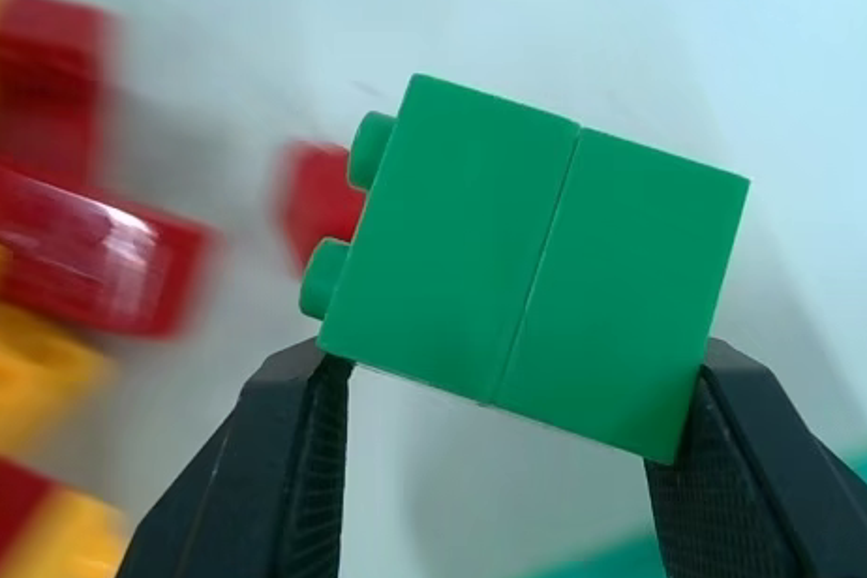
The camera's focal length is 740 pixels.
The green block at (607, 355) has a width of 19 mm.
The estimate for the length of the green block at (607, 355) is 33 mm.
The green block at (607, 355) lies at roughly 79 mm from the camera.
